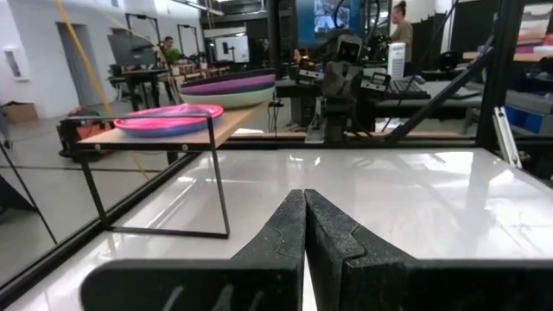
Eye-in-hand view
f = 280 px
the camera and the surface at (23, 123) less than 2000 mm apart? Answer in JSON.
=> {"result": false}
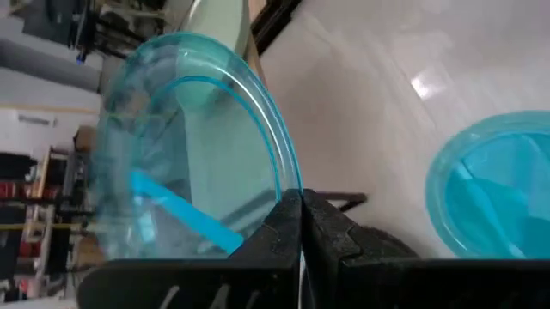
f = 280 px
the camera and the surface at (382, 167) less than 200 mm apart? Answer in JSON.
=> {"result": false}
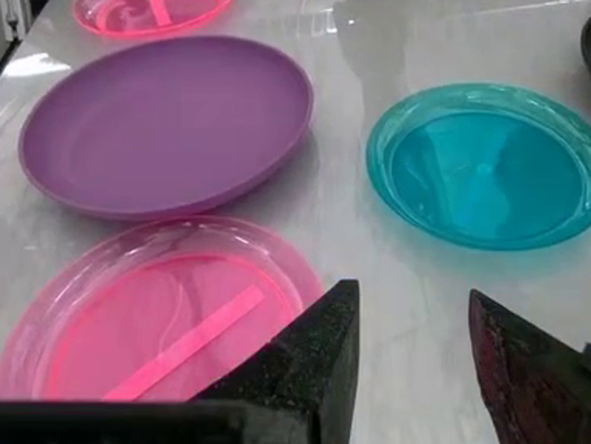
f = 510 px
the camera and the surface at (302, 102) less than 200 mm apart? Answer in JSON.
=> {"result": false}
